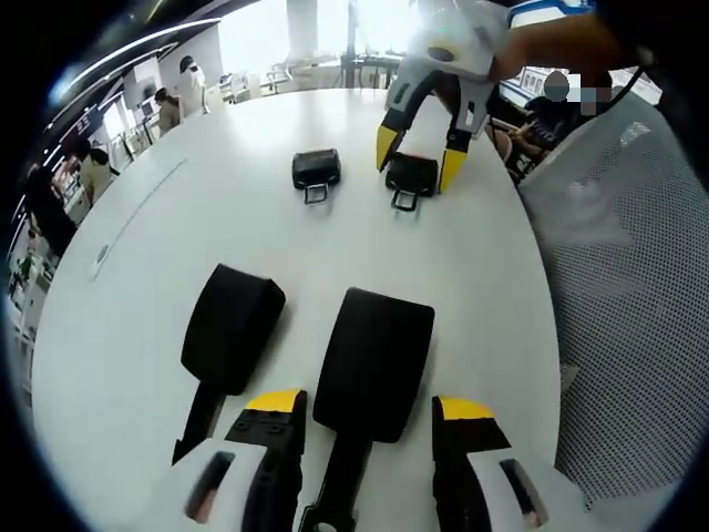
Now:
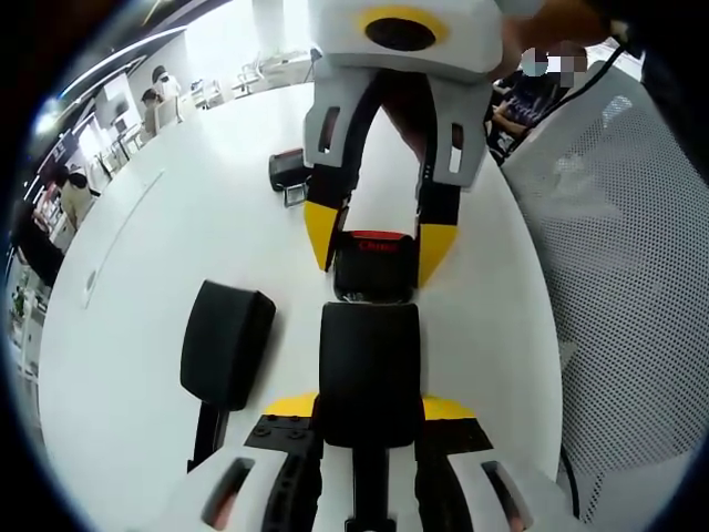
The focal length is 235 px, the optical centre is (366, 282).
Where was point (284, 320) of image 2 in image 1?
[291, 314]
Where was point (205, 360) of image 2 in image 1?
[209, 341]
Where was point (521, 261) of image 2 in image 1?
[529, 279]
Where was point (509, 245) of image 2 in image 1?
[518, 263]
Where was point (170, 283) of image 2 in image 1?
[182, 264]
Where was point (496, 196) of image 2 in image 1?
[510, 216]
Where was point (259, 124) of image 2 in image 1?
[285, 123]
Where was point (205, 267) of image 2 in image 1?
[219, 253]
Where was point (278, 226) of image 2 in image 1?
[296, 222]
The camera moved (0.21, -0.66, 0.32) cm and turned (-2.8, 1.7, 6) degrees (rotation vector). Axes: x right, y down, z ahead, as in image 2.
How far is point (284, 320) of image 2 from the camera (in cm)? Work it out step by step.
In image 1: (291, 314)
Lens distortion: small
With the camera's turn undone = (291, 314) rotated by (2.8, -1.7, -6) degrees = (287, 311)
Shift in y = 311 - 320 = -9 px, too small to triangulate
Depth ≈ 14.3 cm
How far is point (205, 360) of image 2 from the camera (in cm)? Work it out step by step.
In image 1: (209, 341)
Lens distortion: too large to triangulate
Depth ≈ 10.6 cm
